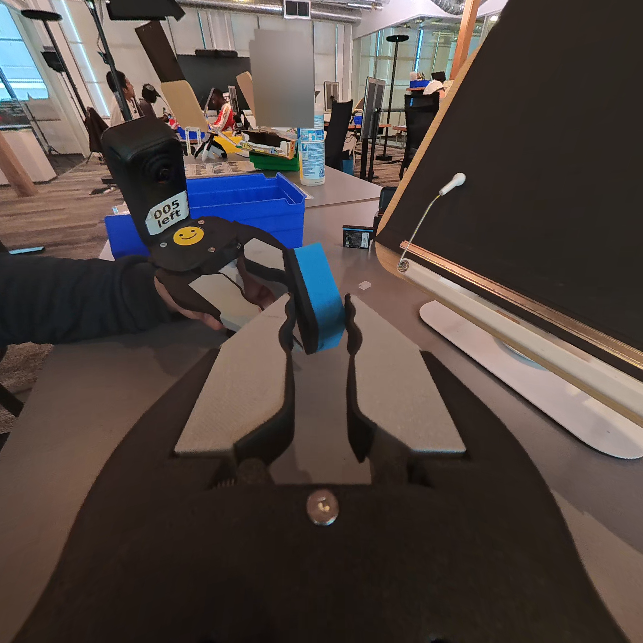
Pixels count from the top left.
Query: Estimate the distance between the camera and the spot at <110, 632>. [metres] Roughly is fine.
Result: 0.04 meters
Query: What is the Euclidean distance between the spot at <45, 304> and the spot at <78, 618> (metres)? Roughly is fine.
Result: 0.36 meters
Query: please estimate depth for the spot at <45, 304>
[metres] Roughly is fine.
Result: 0.28 meters
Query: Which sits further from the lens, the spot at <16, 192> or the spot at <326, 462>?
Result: the spot at <16, 192>
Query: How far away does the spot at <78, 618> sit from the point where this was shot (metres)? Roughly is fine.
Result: 0.04 meters
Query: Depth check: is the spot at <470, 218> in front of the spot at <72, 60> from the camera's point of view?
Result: yes
